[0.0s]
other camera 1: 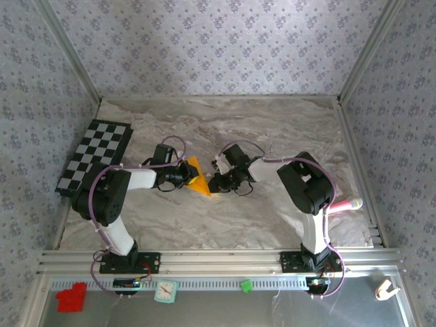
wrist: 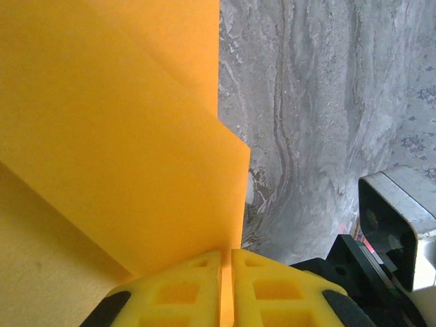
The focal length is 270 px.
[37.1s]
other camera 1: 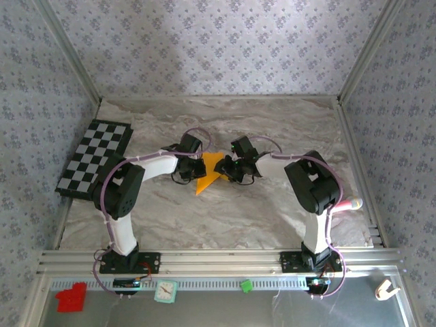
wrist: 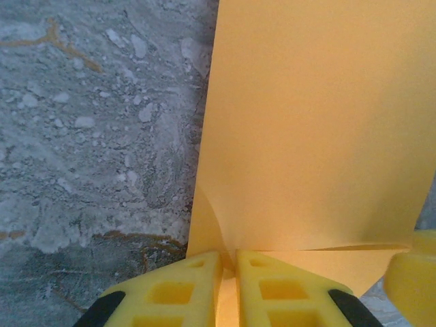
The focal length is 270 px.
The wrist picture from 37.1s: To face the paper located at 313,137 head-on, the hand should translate 3.0 centimeters to the right and 4.1 centimeters up.
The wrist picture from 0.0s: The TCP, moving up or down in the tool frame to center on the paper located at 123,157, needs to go 4.7 centimeters up.
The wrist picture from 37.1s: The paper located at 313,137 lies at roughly 9.0 centimeters from the camera.
